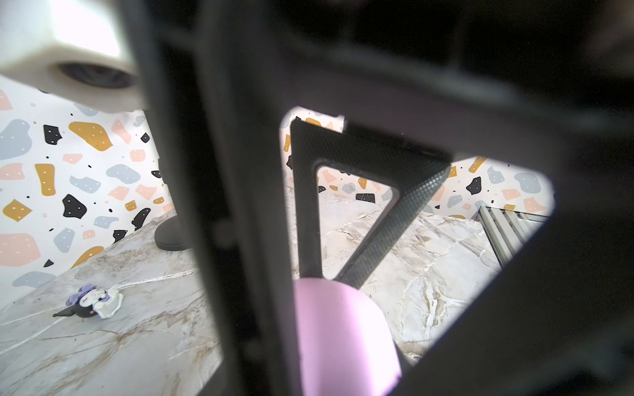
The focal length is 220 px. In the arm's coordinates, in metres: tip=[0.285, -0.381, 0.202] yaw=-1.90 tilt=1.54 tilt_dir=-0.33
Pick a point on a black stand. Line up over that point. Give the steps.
Black stand: pixel (172, 236)
Going straight down, the gripper lands: below the image
Offset right in the image ≈ -0.275 m
Offset up in the image ≈ 0.306 m
Image right, in the arm's axes = (cos(yaw), sin(yaw)) = (cos(-1.90), sin(-1.90)) = (-0.323, -0.946)
Image up, in the arm's axes = (-sin(yaw), cos(yaw)) = (0.946, -0.323)
Move = offset right · image right + offset up · image up = -0.275 · (-0.323, -0.946) + 0.306 · (0.946, -0.323) = (0.378, 0.161) m
Goal = tip + move = (0.285, -0.381) + (0.378, 0.161) = (0.663, -0.220) m
Length of the move = √(0.378² + 0.161²) = 0.411 m
Lined up to begin with (within 0.02 m)? 0.411 ≥ 0.02, so no
